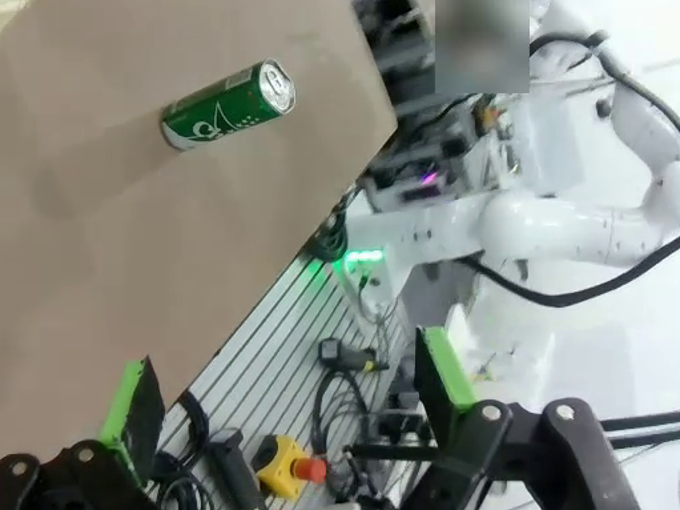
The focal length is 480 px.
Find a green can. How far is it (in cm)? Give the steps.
Pixel: (260, 93)
Opposite edges: (216, 83), (237, 129)
Size in pixels = √((237 - 216)² + (129 - 83)²) = 51 px
True size ≈ 4.7 cm
Depth = focal length · true size / size in pixels = 480 · 4.7 / 51 = 44.2 cm
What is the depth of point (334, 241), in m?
0.92
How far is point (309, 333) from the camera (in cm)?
84.2
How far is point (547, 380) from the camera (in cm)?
106.6
